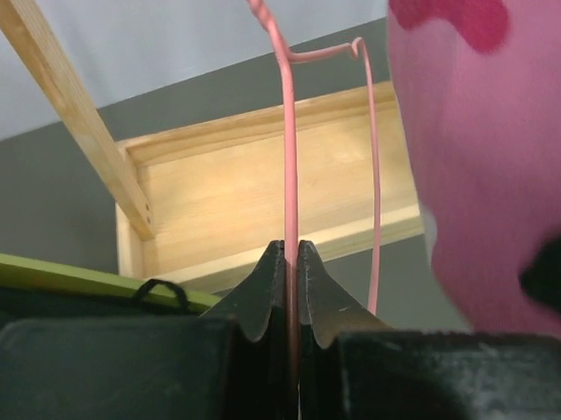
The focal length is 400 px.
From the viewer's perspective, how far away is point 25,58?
27.7cm

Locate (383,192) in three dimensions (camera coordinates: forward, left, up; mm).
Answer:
(542, -143, 24)

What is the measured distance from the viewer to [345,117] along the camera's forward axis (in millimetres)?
619

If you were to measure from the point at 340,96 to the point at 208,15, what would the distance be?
0.833 ft

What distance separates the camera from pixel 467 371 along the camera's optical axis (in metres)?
0.031

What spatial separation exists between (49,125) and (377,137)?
535mm

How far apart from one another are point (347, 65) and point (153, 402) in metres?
0.740

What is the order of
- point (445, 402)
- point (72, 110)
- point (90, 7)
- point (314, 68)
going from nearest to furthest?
point (445, 402), point (72, 110), point (90, 7), point (314, 68)

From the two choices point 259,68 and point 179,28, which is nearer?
point 179,28

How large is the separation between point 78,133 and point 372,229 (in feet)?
1.056

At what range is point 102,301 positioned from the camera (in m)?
0.304

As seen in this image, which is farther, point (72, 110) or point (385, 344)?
point (72, 110)

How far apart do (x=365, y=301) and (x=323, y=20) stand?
536 mm

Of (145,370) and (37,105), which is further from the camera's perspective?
(37,105)

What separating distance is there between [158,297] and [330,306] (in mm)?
239

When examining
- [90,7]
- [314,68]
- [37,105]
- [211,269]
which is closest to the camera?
[211,269]

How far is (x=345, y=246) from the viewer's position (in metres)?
0.476

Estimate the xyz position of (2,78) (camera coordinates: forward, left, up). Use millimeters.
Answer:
(572, 404, 192)

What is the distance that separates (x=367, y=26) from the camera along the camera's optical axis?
77.0 centimetres

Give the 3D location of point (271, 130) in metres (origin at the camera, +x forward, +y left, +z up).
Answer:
(0.602, 0.013, 0.122)

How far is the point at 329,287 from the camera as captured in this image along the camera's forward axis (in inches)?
3.94

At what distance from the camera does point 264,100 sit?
664mm

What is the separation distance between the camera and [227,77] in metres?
0.703
